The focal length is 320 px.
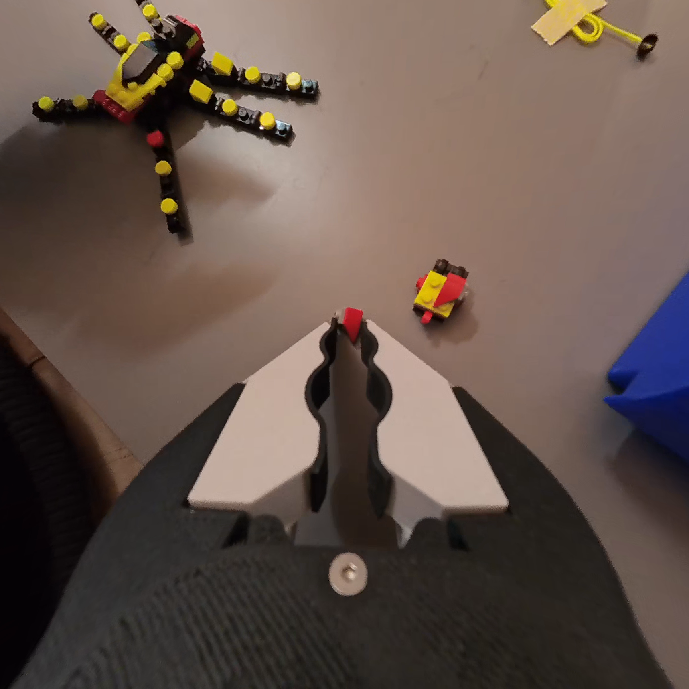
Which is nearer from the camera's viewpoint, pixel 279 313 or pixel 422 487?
pixel 422 487

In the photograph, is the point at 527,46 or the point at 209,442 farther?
the point at 527,46

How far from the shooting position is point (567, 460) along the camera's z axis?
136 mm

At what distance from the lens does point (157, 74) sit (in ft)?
0.574

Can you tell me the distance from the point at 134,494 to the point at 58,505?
0.525 ft

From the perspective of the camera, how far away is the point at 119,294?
181mm

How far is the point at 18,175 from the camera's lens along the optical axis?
0.203 meters

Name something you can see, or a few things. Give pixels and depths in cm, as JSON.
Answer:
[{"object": "bench", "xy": [507, 174], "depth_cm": 15.9}, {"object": "spider model", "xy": [157, 74], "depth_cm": 17.5}, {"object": "small red brick", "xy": [352, 321], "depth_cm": 15.3}]

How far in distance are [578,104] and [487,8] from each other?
0.240 feet

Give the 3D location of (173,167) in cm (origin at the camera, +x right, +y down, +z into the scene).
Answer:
(-9.6, -10.0, 18.8)

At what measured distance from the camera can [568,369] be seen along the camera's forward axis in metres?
0.141

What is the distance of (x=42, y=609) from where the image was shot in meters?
0.166

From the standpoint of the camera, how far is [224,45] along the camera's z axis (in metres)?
0.195

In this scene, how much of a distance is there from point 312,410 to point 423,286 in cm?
8.4

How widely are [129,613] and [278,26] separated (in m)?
0.265

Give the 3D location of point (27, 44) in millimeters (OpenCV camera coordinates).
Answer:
(-204, -193, 218)

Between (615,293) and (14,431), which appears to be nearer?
(615,293)

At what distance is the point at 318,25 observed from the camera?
188 millimetres
